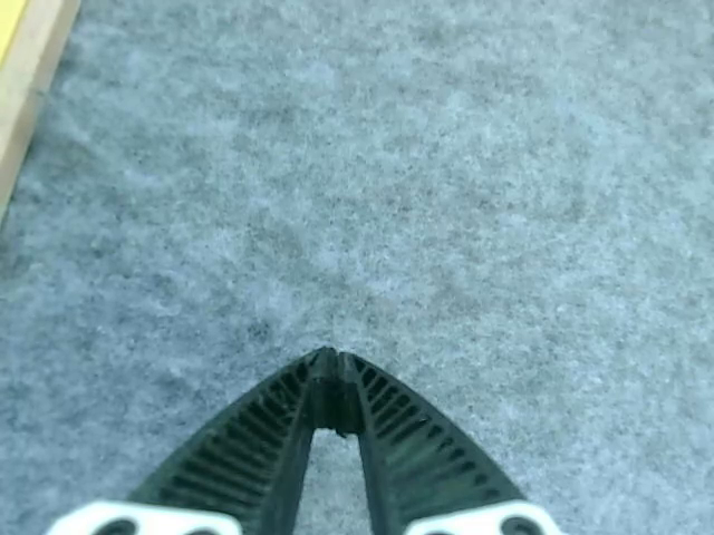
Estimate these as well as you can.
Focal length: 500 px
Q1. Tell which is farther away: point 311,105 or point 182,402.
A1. Between point 311,105 and point 182,402, the greater distance from the camera belongs to point 311,105.

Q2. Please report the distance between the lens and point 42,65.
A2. Point 42,65 is at a depth of 14.8 centimeters.

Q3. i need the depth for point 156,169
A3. From where the picture was taken, point 156,169 is about 15.0 centimeters away.

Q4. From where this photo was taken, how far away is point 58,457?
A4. The distance from the camera to point 58,457 is 12.9 centimeters.

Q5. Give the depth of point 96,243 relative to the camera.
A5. Measured from the camera, point 96,243 is 14.3 centimeters away.

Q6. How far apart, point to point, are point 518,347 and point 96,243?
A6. The distance of point 518,347 from point 96,243 is about 12.6 centimeters.

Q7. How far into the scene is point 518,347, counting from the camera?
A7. By my estimate, point 518,347 is 15.2 centimeters from the camera.

